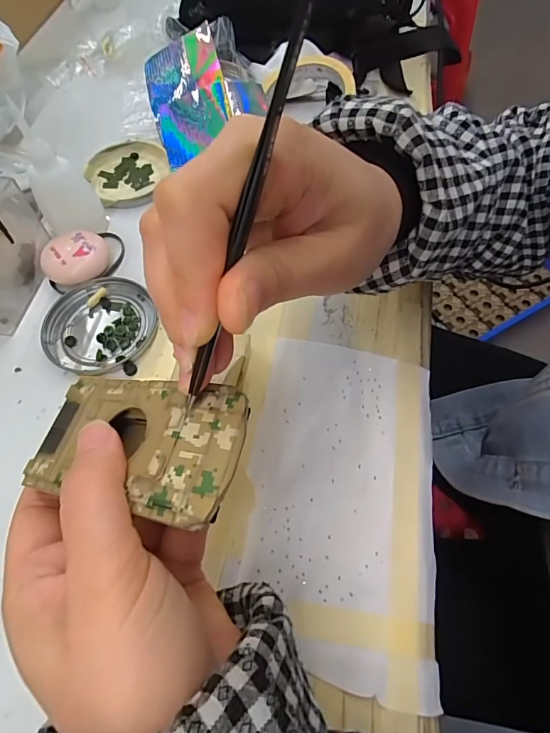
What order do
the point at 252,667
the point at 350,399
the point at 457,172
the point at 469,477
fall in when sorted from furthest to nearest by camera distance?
1. the point at 469,477
2. the point at 350,399
3. the point at 457,172
4. the point at 252,667

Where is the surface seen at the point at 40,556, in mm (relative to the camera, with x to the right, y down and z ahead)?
(-85, 68, 161)

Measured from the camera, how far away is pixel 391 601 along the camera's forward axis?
0.749 ft

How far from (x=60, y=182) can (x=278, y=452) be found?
0.833ft

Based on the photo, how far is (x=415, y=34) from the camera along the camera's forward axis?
1.310ft

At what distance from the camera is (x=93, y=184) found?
0.387 metres

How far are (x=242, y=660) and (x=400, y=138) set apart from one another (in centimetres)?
20.2

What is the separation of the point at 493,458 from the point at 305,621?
203 mm

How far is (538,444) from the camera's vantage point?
0.282 meters

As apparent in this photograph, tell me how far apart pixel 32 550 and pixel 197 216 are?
5.46 inches

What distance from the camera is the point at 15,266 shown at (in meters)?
0.315

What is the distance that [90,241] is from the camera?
0.324 m

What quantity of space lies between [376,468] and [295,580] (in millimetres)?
77

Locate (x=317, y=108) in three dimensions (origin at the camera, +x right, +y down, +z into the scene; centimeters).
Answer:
(4.7, -28.1, 44.0)

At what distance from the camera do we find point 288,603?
0.755 ft

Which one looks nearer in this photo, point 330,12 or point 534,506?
point 534,506

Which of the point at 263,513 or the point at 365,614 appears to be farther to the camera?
the point at 263,513

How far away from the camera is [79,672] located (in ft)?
0.403

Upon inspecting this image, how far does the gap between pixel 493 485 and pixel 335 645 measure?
177 millimetres

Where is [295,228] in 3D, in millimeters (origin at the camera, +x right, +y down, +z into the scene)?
(7, -48, 142)

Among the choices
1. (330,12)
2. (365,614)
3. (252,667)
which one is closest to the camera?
(252,667)

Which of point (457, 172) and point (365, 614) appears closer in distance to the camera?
point (457, 172)

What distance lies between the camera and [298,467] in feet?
0.858
